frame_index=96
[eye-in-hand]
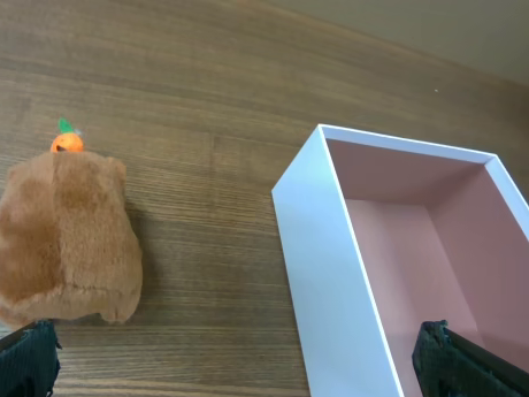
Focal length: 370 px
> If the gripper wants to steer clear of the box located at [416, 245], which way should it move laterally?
left
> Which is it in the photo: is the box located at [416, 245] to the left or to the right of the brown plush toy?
right
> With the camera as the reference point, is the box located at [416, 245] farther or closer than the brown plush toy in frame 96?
farther
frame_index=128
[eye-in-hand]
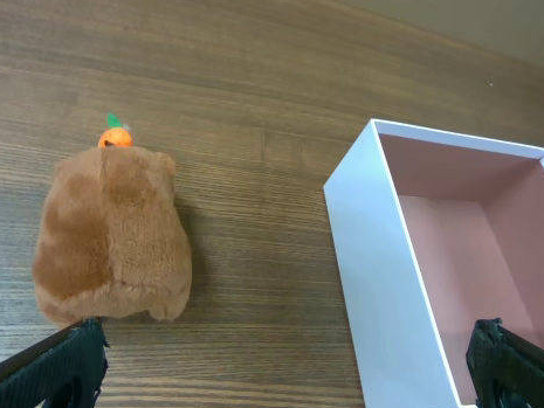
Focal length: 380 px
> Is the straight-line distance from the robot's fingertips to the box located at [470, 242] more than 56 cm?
No.
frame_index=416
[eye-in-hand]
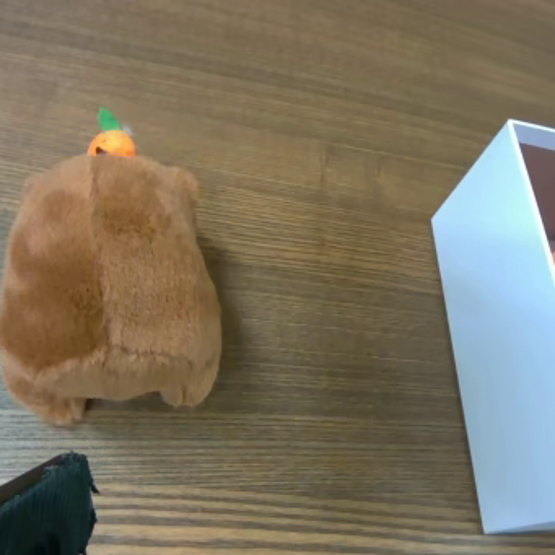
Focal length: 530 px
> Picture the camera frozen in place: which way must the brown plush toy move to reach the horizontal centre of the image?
right
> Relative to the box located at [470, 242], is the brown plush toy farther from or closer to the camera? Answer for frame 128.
closer
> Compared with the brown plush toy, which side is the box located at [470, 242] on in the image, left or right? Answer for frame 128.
right
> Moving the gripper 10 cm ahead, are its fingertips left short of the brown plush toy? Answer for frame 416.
No.
